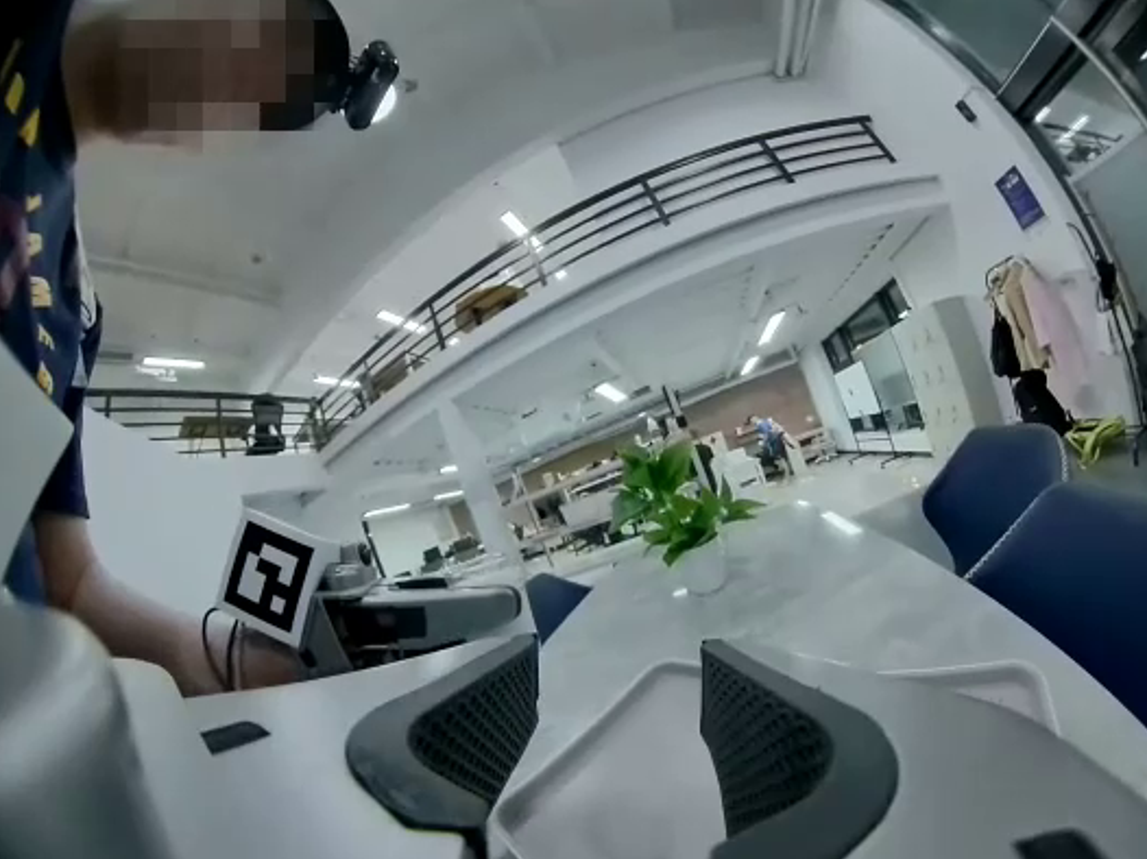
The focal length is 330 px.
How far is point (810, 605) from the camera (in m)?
0.411
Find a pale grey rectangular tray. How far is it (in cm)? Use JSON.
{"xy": [637, 783], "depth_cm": 22.6}
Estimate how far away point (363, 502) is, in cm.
476.0
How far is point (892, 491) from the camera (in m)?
3.069
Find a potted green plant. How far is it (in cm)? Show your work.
Position in the image: (685, 515)
Edges: (622, 459), (723, 546)
Apparent size = √((723 − 622)² + (546 − 459)²) = 133 px
Physical size ≈ 24.6 cm
Depth = focal length × physical size ÷ apparent size = 330 × 24.6 ÷ 133 = 61.0 cm
